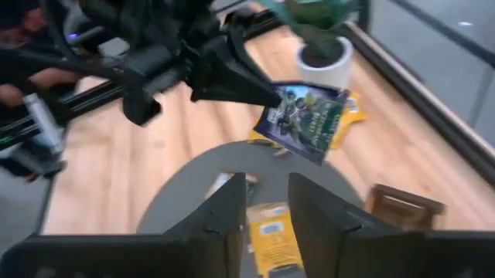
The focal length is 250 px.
<question>If the yellow packet at (353, 115) were dragged vertically to the bottom of the photo, would the bottom-right quarter contain it?</question>
<answer>yes</answer>
<question>To make the dark tea packet at (298, 124) as far from the camera as the yellow packet at (353, 115), which way would the dark tea packet at (298, 124) need to move, away from the camera or toward the camera?</question>
<answer>away from the camera</answer>
<question>Hooking the yellow packet at (353, 115) and towing it leftward across the picture would take it which way, away from the centre or toward the centre?</question>
<answer>toward the centre</answer>
<question>Which side edge, left or right, could the plant pot at (330, 76) reach only after the longer sideways trip?</question>
<answer>left</answer>
<question>Suppose scene points in front of the lens get negative z values. Which object's z is the maximum of the two, the dark tea packet at (298, 124) or the yellow packet at (353, 115)?</question>
<answer>the dark tea packet</answer>
